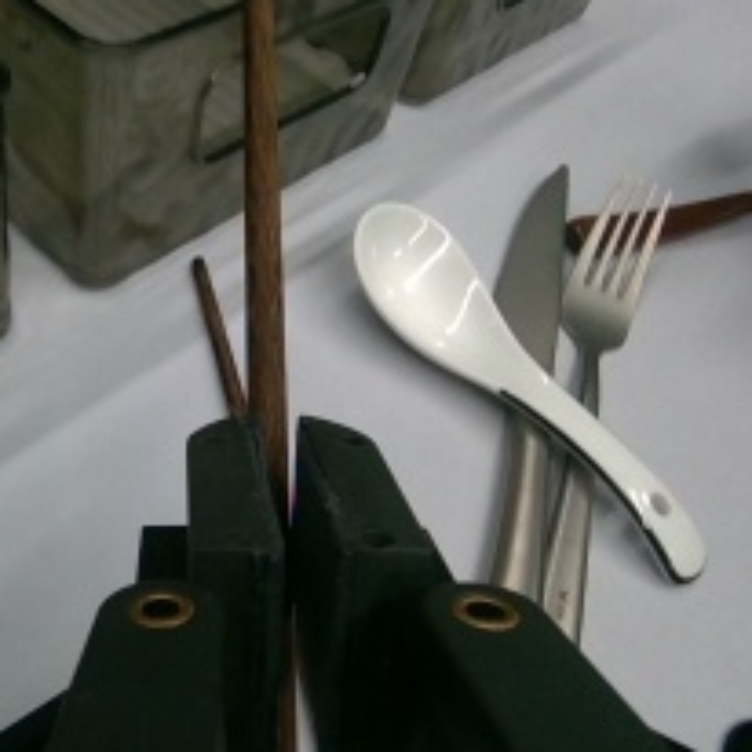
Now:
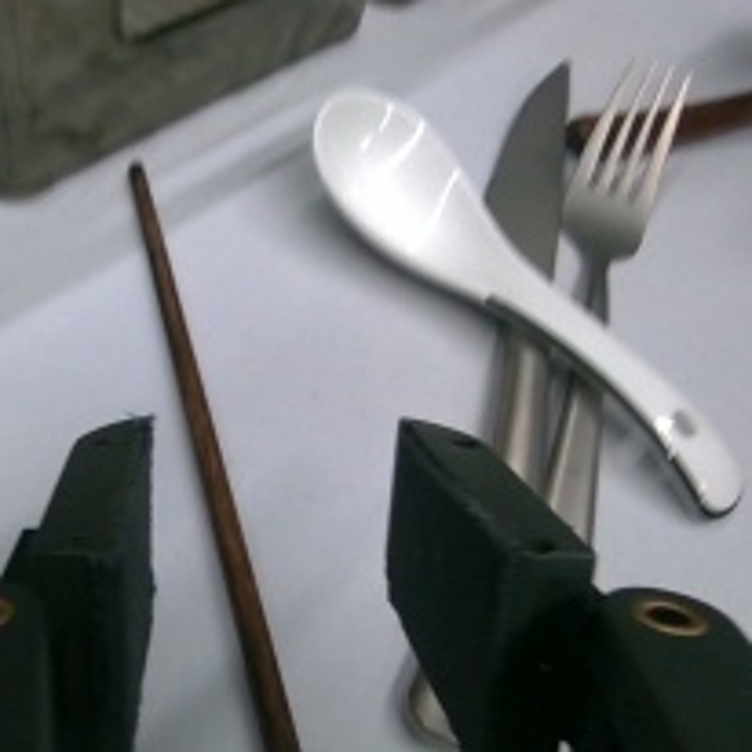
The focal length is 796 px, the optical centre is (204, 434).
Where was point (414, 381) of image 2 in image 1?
[436, 460]
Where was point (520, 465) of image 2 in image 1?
[522, 536]
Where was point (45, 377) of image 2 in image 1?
[130, 452]
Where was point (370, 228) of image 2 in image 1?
[403, 326]
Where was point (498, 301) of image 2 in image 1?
[507, 391]
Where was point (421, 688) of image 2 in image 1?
hidden
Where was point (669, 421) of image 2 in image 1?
[646, 499]
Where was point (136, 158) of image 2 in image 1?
[198, 251]
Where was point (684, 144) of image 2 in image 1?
[666, 242]
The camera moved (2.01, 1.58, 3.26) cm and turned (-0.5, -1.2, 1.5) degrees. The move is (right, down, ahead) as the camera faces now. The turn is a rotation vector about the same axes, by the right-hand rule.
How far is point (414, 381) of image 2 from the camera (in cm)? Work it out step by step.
Match in image 1: (436, 460)
Lens distortion: small
Corrected for the turn = (436, 460) rotated by (0.5, 1.2, -1.5) degrees = (455, 447)
Parallax in y = 447 - 381 = 66 px
Pixels from centre = 447 - 434 = 13 px
Depth = (focal length × move down - pixels from centre × move ahead) / parallax = (796 × 1.58 - 13 × 3.26) / 66 = (1257.68 - 42.38) / 66 = 1215.3 / 66 = 18.4 cm
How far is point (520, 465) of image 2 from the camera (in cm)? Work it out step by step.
Match in image 1: (522, 536)
Lens distortion: small
Corrected for the turn = (522, 536) rotated by (0.5, 1.2, -1.5) degrees = (544, 521)
Parallax in y = 521 - 465 = 56 px
Pixels from centre = 521 - 434 = 87 px
Depth = (focal length × move down - pixels from centre × move ahead) / parallax = (796 × 1.58 - 87 × 3.26) / 56 = (1257.68 - 283.62) / 56 = 974.06 / 56 = 17.4 cm
